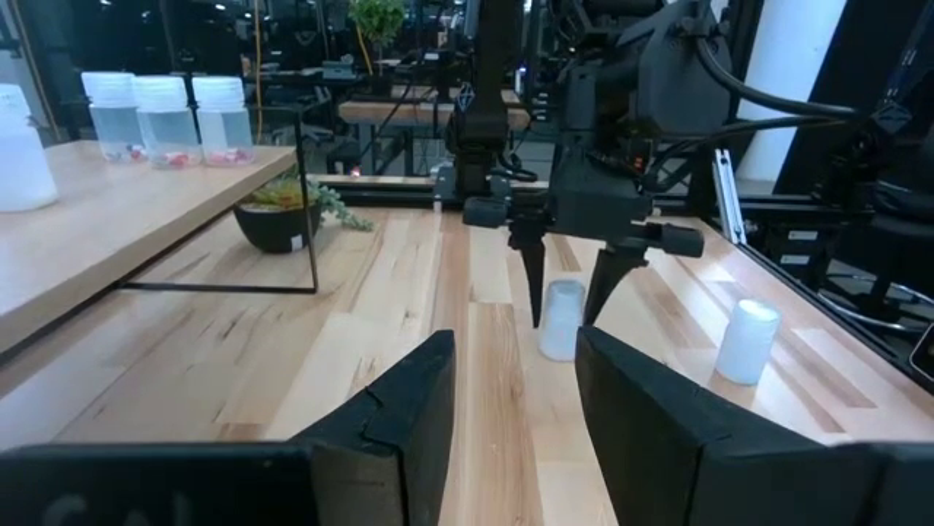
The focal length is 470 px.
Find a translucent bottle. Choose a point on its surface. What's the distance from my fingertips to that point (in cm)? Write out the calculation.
Where the fingertips would meet: at (515, 351), depth: about 11.0 cm
Translucent bottle: at (225, 132), depth: about 37.2 cm
Forward = object depth - fingertip depth = 37.2 - 11.0 = 26.2 cm
Right of the fingertips: about -20.5 cm
Down from the fingertips: about -12.7 cm
Straight-line distance = sqrt(forward^2 + right^2 + down^2) = sqrt(26.2^2 + (-20.5)^2 + (-12.7)^2) = 35.6 cm
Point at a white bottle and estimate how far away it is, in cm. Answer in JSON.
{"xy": [108, 86], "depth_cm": 34.2}
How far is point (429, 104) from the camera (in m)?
2.10
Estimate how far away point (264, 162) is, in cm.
37.4
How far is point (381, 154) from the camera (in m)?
2.92
